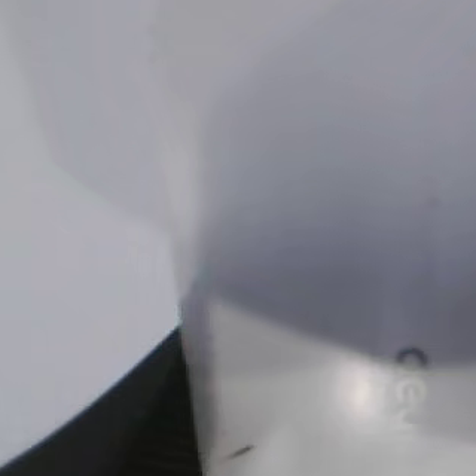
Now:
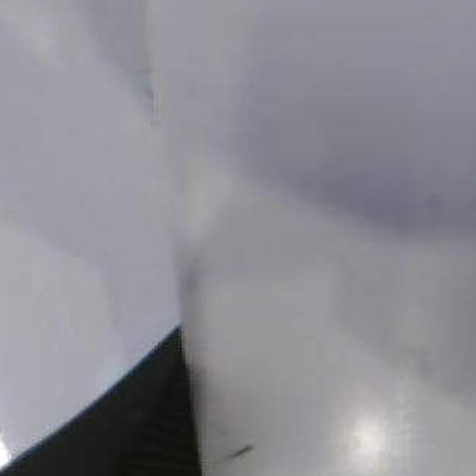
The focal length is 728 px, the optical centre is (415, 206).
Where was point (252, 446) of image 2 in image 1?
moved
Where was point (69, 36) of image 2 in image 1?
out of view
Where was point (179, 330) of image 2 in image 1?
on the gripper
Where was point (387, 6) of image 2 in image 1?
out of view
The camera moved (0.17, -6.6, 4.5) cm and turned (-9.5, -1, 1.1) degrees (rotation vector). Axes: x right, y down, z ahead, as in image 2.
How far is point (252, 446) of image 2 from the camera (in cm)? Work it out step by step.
In image 1: it moved, so can't triangulate
Depth ~ 10.3 cm
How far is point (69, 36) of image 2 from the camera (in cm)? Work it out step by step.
In image 1: out of view, so can't triangulate
Depth ~ 13.1 cm
